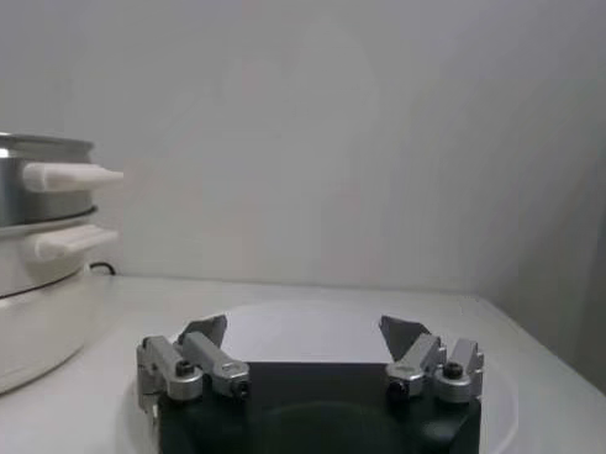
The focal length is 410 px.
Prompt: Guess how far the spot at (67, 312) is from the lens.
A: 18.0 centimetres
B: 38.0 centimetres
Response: B

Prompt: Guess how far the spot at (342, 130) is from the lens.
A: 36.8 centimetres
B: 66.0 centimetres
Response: B

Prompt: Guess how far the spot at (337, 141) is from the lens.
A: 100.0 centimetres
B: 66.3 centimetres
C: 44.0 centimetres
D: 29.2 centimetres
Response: B

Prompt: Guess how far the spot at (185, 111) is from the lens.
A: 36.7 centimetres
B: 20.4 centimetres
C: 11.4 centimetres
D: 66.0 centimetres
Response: D

